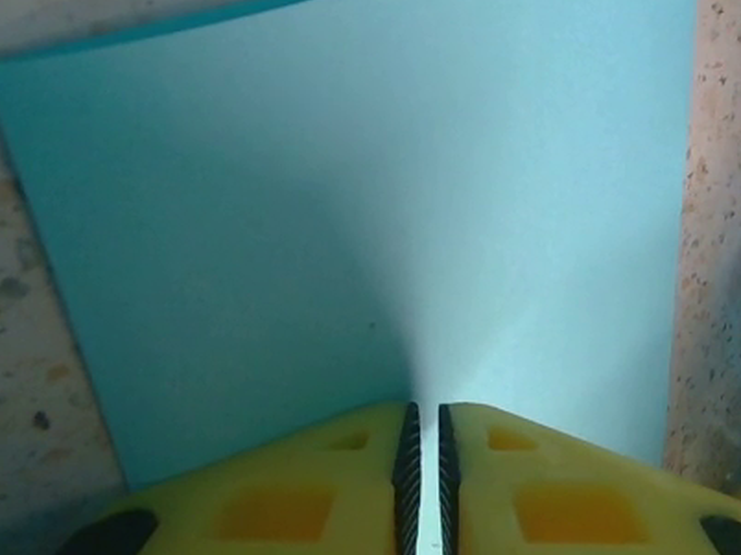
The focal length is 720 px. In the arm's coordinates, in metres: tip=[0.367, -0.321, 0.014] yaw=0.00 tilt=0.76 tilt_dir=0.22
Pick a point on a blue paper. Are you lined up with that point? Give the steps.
Blue paper: pixel (399, 185)
Spot straight below the gripper: (413, 428)
Gap right in the image ≈ -0.003 m
Gap up in the image ≈ 0.035 m
Image right, in the arm's axes = (cos(yaw), sin(yaw)) = (cos(0.00), sin(0.00)) = (1.000, 0.000)
Image up, in the arm's axes = (-sin(yaw), cos(yaw)) = (0.000, 1.000)
Move = gap right × image right + gap up × image up = -0.003 × (1.000, 0.000) + 0.035 × (0.000, 1.000) = (-0.003, 0.035) m
Target = tip + move = (0.367, -0.321) + (-0.003, 0.035) = (0.364, -0.286) m
Distance to move = √((-0.003)² + 0.035²) = 0.035 m
Lined up (within 0.02 m)? 0.035 ≥ 0.02, so no
